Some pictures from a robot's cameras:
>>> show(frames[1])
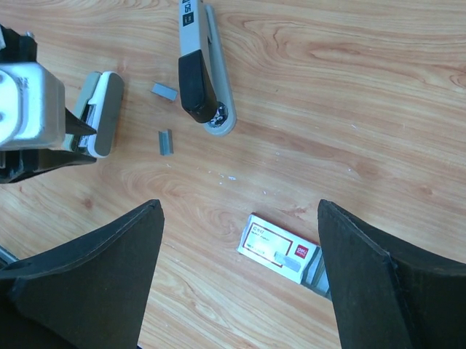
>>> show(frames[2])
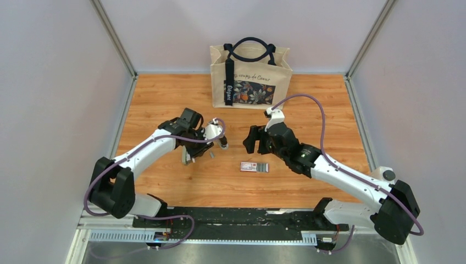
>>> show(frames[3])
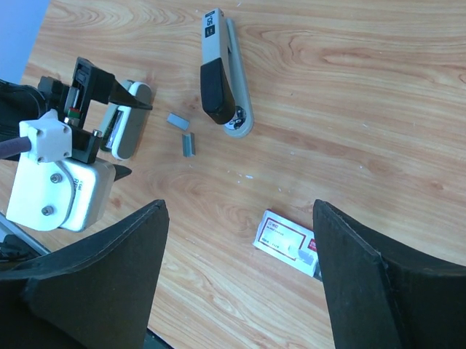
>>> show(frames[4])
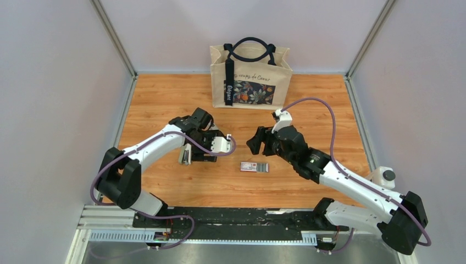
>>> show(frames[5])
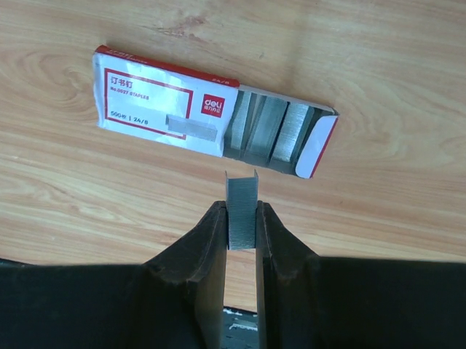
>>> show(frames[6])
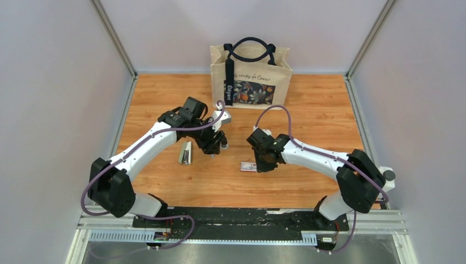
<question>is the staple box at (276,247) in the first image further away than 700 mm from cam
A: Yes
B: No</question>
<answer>B</answer>
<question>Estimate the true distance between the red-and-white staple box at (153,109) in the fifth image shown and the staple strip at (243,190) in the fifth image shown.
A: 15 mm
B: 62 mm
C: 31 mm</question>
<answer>B</answer>
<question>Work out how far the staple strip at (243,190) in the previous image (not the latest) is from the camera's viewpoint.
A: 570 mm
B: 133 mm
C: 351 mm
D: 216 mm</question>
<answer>B</answer>
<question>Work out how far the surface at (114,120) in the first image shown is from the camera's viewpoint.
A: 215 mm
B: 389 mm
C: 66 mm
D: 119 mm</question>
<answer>B</answer>
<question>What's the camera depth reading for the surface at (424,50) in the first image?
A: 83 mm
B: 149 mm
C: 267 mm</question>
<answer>C</answer>
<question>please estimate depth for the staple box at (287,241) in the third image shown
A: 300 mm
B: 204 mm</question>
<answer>A</answer>
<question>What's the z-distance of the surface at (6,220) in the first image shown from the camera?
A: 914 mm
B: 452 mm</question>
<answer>B</answer>
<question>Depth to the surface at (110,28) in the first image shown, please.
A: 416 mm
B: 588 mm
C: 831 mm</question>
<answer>A</answer>
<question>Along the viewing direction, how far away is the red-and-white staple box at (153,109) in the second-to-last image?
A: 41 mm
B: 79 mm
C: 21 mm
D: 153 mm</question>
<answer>D</answer>
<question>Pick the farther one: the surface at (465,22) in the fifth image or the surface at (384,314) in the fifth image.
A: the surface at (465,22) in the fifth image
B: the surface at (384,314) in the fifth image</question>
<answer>A</answer>
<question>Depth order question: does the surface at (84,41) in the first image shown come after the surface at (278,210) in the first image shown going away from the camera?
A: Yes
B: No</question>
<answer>A</answer>
